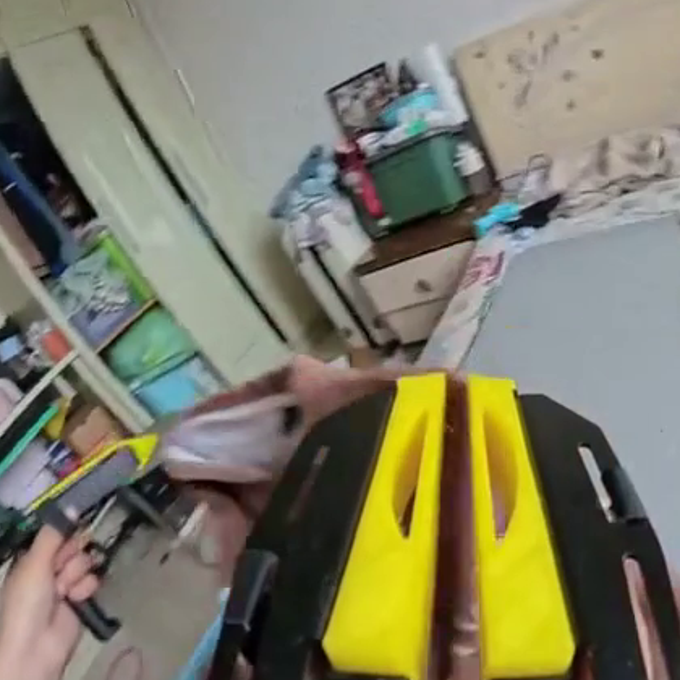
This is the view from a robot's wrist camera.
Tell me if the point at <127, 389> is nearer to the camera than 4 feet. (yes/no) no
Tell me the distance from the viewpoint to the point at <575, 264>. Report lengths in feet. Round it. Reply in plain English. The point at <575, 264> sits about 3 feet away.
Depth order question: does the point at <616, 284> come after the point at <123, 187> going away from the camera? (yes/no) no
In the actual world, the point at <127, 389> is how far from the point at <616, 284> (feet)? Round it. Reply in plain English. 7 feet or so.
